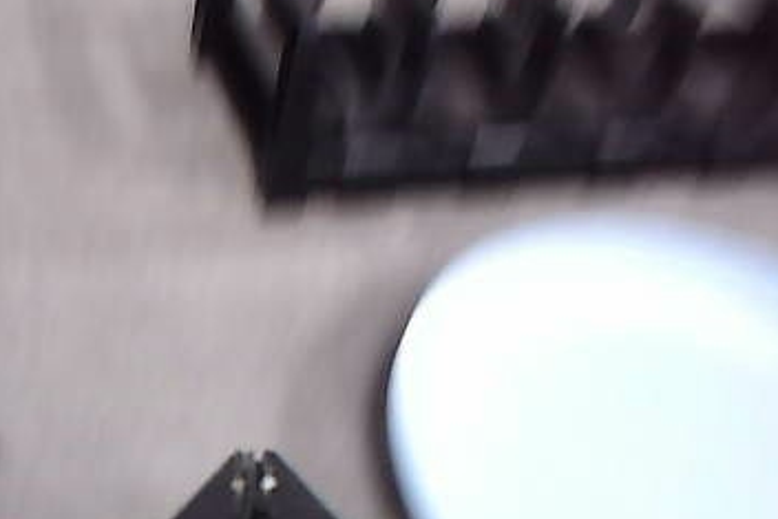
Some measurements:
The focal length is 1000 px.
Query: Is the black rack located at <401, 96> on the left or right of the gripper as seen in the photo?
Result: right
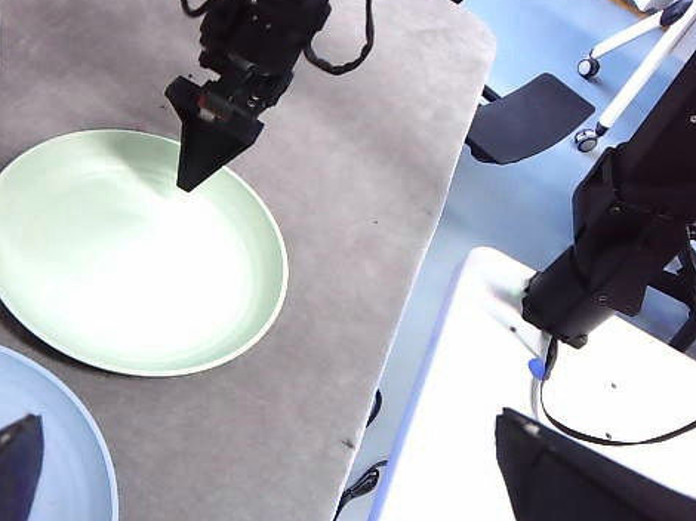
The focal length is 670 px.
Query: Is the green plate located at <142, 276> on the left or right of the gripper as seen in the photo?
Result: left
